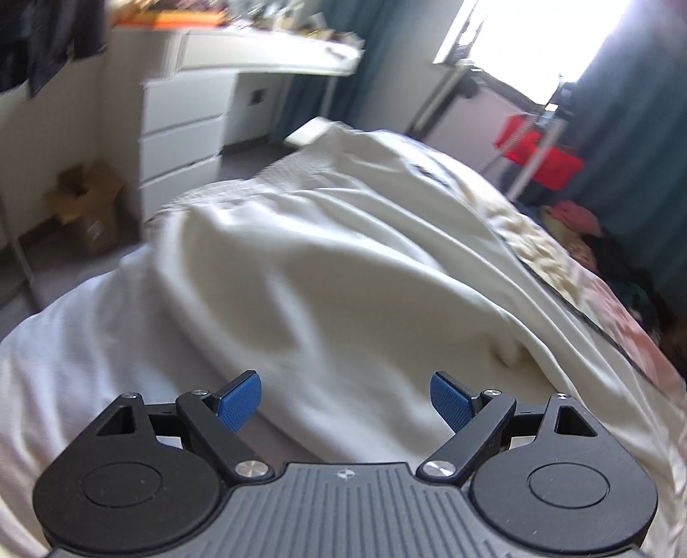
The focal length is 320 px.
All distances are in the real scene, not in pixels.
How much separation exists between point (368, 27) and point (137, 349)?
1879 mm

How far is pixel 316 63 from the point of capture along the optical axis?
114.4cm

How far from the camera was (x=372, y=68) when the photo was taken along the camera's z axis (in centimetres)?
142.5

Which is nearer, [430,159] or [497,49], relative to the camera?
[430,159]

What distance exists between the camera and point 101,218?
2.749ft

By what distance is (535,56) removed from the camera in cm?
111.7

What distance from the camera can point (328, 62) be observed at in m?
1.198

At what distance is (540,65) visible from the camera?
1.130 m

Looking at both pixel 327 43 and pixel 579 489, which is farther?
pixel 327 43

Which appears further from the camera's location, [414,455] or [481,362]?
[481,362]

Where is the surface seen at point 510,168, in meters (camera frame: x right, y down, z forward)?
(0.694, -0.565, 1.156)

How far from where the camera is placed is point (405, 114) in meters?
1.583

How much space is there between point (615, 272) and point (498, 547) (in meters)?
1.561

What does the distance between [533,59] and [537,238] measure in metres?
1.415

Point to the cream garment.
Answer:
(326, 266)

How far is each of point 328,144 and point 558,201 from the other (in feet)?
4.767

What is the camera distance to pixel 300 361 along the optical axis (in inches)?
7.77

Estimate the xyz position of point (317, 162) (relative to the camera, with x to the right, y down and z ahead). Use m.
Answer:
(-0.038, -0.174, 0.379)
